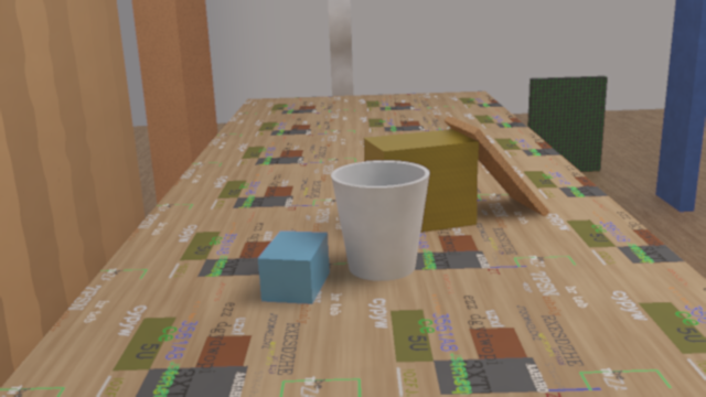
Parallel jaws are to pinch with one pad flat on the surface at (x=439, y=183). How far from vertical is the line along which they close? 90°
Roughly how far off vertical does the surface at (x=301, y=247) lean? 90°
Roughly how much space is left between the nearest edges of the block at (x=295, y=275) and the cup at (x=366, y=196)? 12 mm
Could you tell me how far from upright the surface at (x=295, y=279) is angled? 0°
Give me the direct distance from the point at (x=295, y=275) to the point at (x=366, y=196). 83 mm
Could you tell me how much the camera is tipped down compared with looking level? 18°
